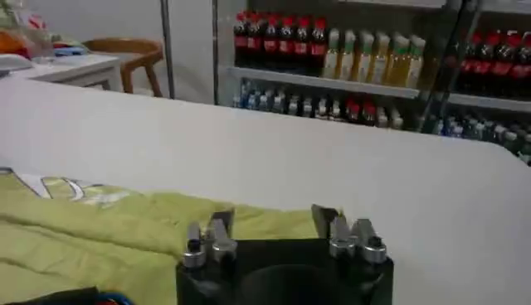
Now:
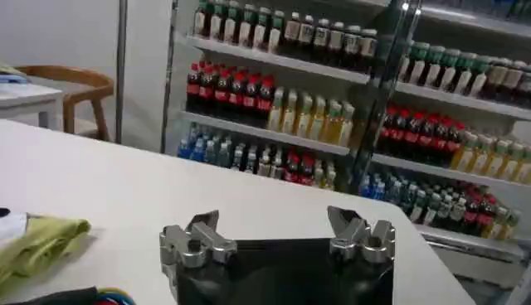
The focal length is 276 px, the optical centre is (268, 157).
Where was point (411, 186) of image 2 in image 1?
[498, 129]
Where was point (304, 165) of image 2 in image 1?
[366, 113]
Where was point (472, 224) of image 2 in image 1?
out of view
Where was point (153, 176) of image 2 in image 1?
[214, 129]
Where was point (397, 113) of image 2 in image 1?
[482, 41]
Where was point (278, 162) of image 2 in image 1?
[336, 112]
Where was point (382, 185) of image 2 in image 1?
[460, 129]
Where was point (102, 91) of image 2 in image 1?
[153, 56]
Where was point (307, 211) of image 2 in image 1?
[387, 156]
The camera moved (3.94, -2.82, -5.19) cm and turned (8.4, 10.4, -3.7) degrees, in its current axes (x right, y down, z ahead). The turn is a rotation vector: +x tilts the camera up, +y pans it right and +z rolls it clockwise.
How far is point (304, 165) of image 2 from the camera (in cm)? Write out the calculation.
Match in image 1: (366, 113)
Lens distortion: small
Corrected for the turn = (366, 113) rotated by (-8.4, -10.4, 3.7) degrees = (313, 159)
Parallax in x = 313 - 304 = 9 px, too small to triangulate
Estimated depth ~ 145.1 cm
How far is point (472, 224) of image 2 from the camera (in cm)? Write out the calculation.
Match in image 1: out of view, so can't triangulate
Estimated depth ~ 146.8 cm
